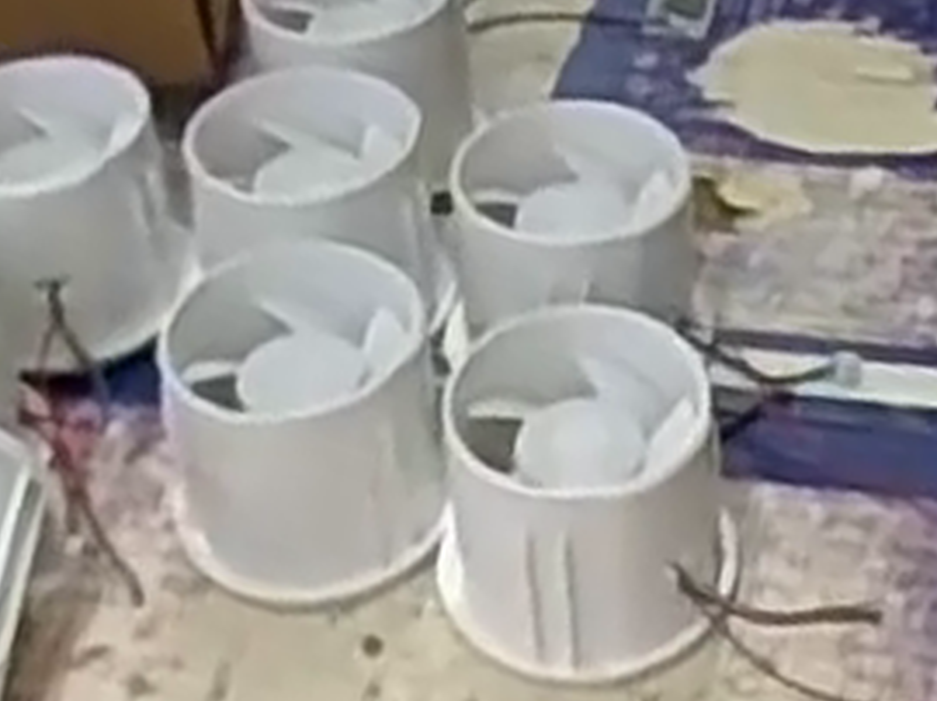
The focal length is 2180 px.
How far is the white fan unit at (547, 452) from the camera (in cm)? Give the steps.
Endpoints: (587, 304), (587, 683)
Physical span ≈ 7.4 cm
Apparent span = 683 − 304 = 379 px
Depth = focal length × physical span ÷ apparent span = 2180 × 7.4 ÷ 379 = 42.6 cm
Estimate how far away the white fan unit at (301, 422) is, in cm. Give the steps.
Endpoints: (301, 239), (301, 605)
Physical span ≈ 7.4 cm
Apparent span = 605 − 239 = 366 px
Depth = focal length × physical span ÷ apparent span = 2180 × 7.4 ÷ 366 = 44.1 cm
